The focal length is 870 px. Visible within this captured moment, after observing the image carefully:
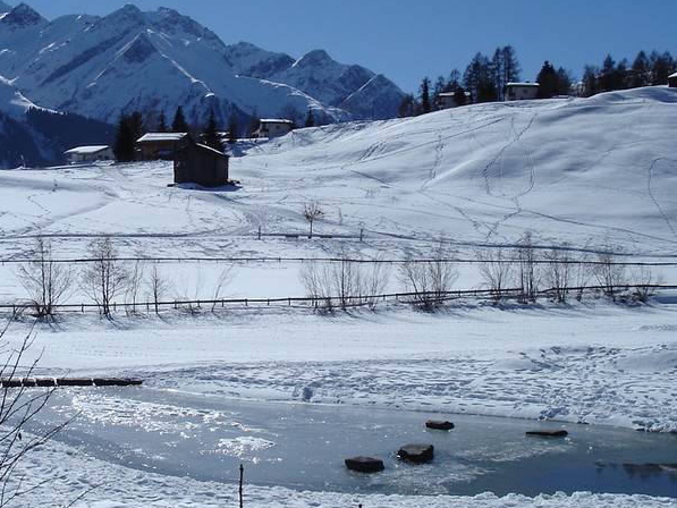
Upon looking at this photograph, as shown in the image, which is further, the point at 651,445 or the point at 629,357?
the point at 629,357

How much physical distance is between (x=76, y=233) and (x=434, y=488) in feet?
157

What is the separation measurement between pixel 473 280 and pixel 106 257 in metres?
21.8

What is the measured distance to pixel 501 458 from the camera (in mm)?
20522

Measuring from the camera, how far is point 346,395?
87.5 ft

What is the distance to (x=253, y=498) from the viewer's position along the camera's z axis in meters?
16.0

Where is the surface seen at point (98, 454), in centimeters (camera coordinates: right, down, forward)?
(-539, 450, 1910)

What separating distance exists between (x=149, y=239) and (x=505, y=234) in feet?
87.5

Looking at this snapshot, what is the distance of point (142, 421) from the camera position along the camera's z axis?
22.6 m

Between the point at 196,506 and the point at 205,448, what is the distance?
16.3 ft

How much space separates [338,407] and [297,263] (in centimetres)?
2982

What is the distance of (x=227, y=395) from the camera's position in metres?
26.5

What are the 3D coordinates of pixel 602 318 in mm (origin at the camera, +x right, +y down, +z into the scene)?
(13177, 3231, 44641)

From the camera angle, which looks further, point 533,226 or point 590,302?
point 533,226

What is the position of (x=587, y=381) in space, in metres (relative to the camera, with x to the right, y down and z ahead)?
(8.04, 4.14, 28.76)

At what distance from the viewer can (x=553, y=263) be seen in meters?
53.6

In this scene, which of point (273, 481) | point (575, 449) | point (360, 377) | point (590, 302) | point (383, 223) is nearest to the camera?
point (273, 481)

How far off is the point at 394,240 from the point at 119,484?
158 ft

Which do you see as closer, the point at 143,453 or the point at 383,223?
the point at 143,453

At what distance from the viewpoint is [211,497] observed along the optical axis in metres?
16.0

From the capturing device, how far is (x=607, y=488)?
1857 cm

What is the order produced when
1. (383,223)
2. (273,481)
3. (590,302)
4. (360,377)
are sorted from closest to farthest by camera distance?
(273,481) → (360,377) → (590,302) → (383,223)

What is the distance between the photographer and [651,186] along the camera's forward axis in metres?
80.8
